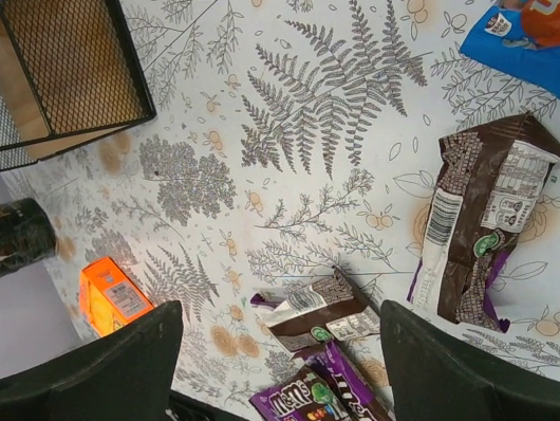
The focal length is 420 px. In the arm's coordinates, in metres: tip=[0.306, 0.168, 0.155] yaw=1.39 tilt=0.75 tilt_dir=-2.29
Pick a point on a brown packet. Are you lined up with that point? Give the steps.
Brown packet: pixel (498, 162)
Going straight down, the gripper lands at: (431, 197)
Gap right in the image ≈ 0.035 m
Gap up in the image ≈ 0.033 m
Image right, in the arm's axes = (cos(yaw), sin(yaw)) = (cos(1.39), sin(1.39)) = (0.180, 0.984)
Image up, in the arm's axes = (-sin(yaw), cos(yaw)) = (-0.984, 0.180)
Move = gap right × image right + gap up × image up = 0.035 × (0.180, 0.984) + 0.033 × (-0.984, 0.180) = (-0.026, 0.040) m
Goal = tip + move = (0.306, 0.168) + (-0.026, 0.040) = (0.280, 0.208) m
Length of the move = √((-0.026)² + 0.040²) = 0.048 m
Lined up (within 0.02 m)? 0.048 ≥ 0.02, so no
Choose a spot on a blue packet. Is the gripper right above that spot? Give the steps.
Blue packet: pixel (556, 44)
Going straight down, the gripper lands at: (431, 197)
Gap right in the image ≈ 0.045 m
Gap up in the image ≈ 0.083 m
Image right, in the arm's axes = (cos(yaw), sin(yaw)) = (cos(1.39), sin(1.39)) = (0.180, 0.984)
Image up, in the arm's axes = (-sin(yaw), cos(yaw)) = (-0.984, 0.180)
Move = gap right × image right + gap up × image up = 0.045 × (0.180, 0.984) + 0.083 × (-0.984, 0.180) = (-0.074, 0.059) m
Goal = tip + move = (0.306, 0.168) + (-0.074, 0.059) = (0.232, 0.227) m
Length of the move = √((-0.074)² + 0.059²) = 0.095 m
Lined up (within 0.02 m)? 0.095 ≥ 0.02, so no
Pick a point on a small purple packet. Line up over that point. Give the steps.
Small purple packet: pixel (298, 405)
Going straight down, the gripper lands at: (431, 197)
Gap right in the image ≈ -0.082 m
Gap up in the image ≈ -0.221 m
Image right, in the arm's axes = (cos(yaw), sin(yaw)) = (cos(1.39), sin(1.39)) = (0.180, 0.984)
Image up, in the arm's axes = (-sin(yaw), cos(yaw)) = (-0.984, 0.180)
Move = gap right × image right + gap up × image up = -0.082 × (0.180, 0.984) + (-0.221) × (-0.984, 0.180) = (0.203, -0.120) m
Goal = tip + move = (0.306, 0.168) + (0.203, -0.120) = (0.509, 0.048) m
Length of the move = √(0.203² + (-0.120)²) = 0.236 m
Lined up to begin with (within 0.02 m)? 0.236 ≥ 0.02, so no
